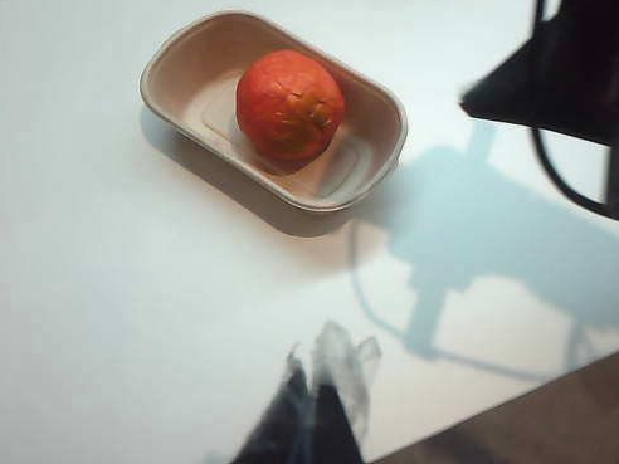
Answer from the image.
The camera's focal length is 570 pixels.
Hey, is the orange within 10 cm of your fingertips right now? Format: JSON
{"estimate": false}
